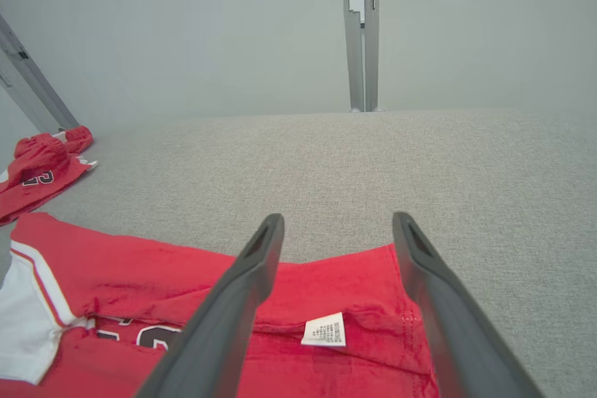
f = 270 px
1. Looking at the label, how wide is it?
2.6 cm
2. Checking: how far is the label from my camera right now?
17.4 cm
